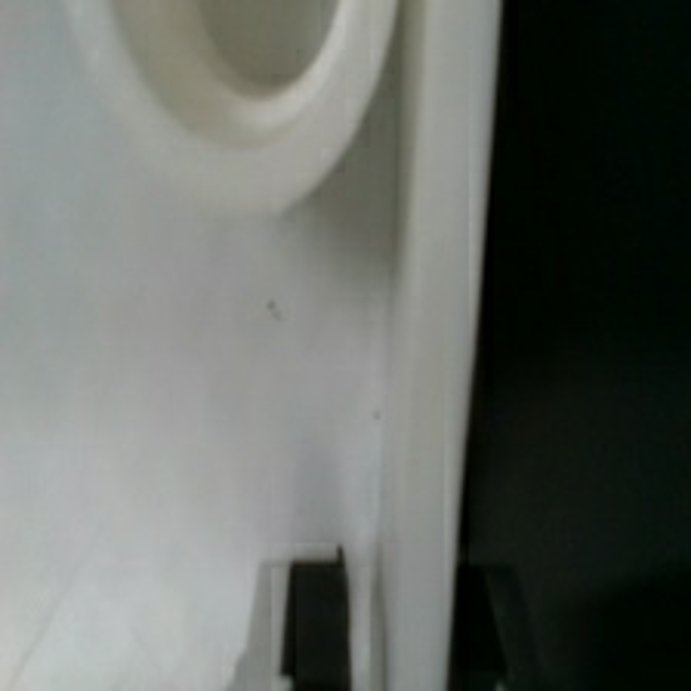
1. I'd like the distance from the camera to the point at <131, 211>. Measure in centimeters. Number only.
7.1
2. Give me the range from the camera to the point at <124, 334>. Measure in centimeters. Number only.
6.3
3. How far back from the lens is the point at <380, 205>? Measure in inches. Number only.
2.4
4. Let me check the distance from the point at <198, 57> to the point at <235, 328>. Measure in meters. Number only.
0.022
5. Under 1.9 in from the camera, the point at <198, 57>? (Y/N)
N
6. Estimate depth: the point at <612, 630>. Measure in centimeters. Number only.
9.5
